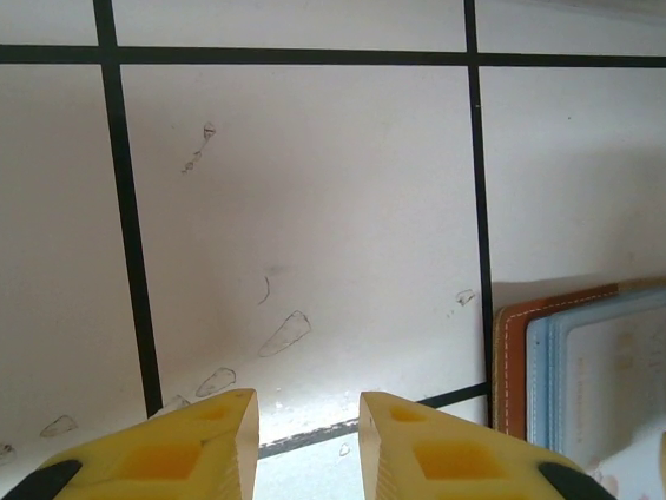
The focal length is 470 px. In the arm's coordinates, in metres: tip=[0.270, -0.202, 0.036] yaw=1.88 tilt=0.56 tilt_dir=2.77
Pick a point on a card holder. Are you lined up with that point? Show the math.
Card holder: pixel (510, 359)
Going straight down, the gripper lands at: (267, 372)
Offset right in the picture: about 0.074 m
Offset up in the picture: about -0.002 m
Picture right, in the arm's axes = (cos(yaw), sin(yaw)) = (cos(1.88), sin(1.88)) = (-0.304, 0.953)
Picture up, in the arm's axes = (-sin(yaw), cos(yaw)) = (-0.953, -0.304)
Move = offset right * picture right + offset up * picture up = 0.074 * (-0.304, 0.953) + (-0.002) * (-0.953, -0.304) = (-0.021, 0.071) m
Goal = tip + move = (0.270, -0.202) + (-0.021, 0.071) = (0.249, -0.131) m
Length of the move = sqrt((-0.021)^2 + 0.071^2) = 0.074 m
Lined up (within 0.02 m)? 0.074 >= 0.02, so no
